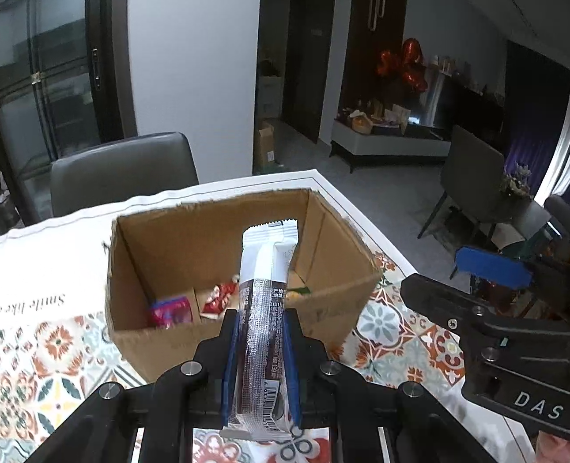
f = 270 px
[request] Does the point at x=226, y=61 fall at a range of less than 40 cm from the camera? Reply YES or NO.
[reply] NO
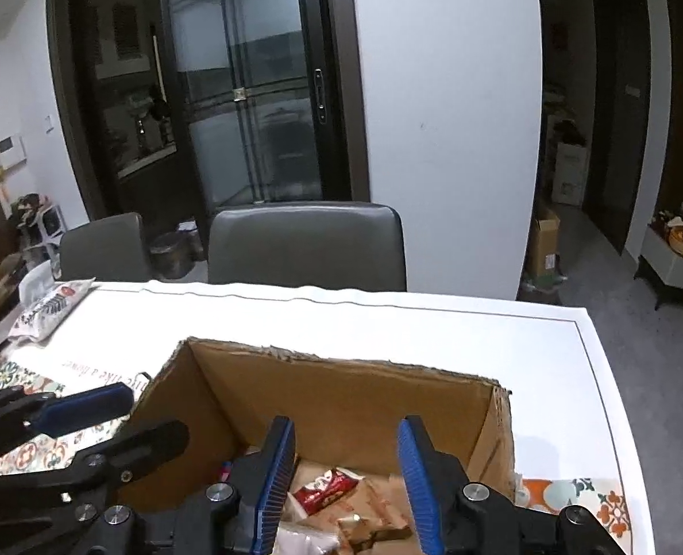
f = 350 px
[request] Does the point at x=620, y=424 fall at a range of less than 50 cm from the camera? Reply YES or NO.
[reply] YES
